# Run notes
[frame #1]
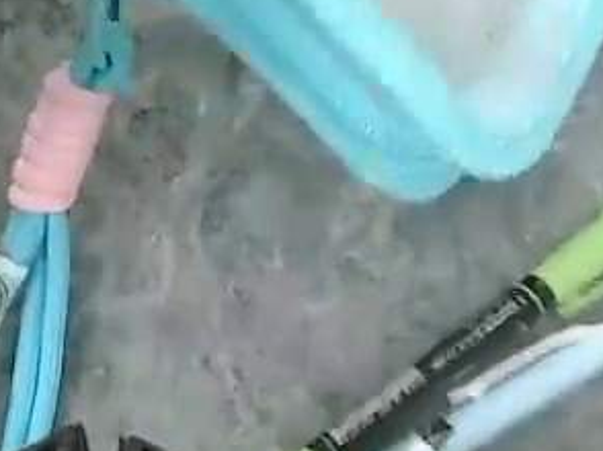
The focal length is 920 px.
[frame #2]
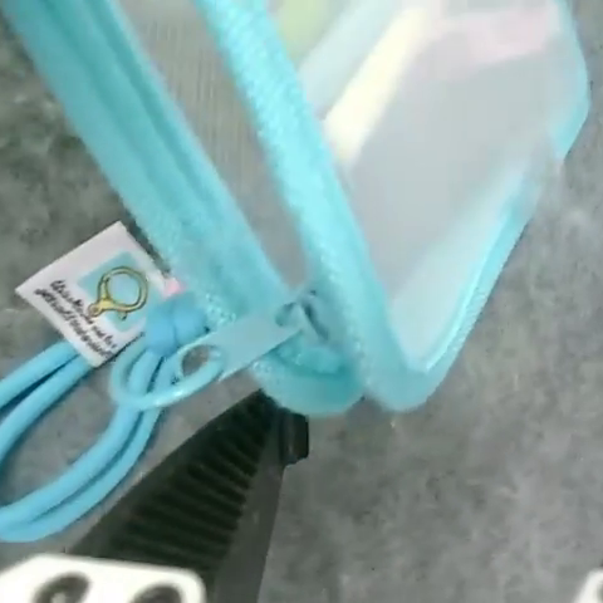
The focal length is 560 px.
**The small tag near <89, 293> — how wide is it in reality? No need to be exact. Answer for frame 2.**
3 cm

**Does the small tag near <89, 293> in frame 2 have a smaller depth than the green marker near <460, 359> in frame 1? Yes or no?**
Yes

